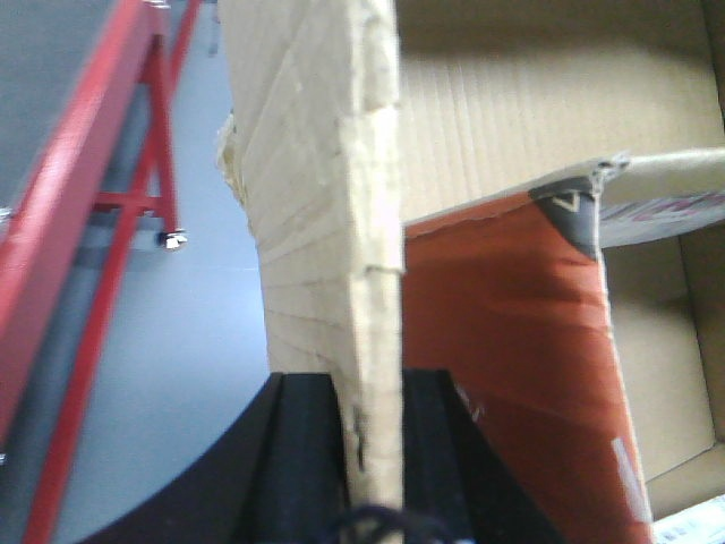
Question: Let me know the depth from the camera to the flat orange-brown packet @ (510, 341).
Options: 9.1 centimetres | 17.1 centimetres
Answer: 17.1 centimetres

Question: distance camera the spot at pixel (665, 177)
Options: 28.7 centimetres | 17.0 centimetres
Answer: 17.0 centimetres

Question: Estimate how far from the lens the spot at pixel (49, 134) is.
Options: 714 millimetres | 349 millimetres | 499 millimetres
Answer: 714 millimetres

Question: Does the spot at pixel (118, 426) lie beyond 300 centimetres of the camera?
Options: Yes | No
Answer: No

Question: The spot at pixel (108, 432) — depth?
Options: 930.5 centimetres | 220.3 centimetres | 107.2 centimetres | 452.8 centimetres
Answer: 107.2 centimetres

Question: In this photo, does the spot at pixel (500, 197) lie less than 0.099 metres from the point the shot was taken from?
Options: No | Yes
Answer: No

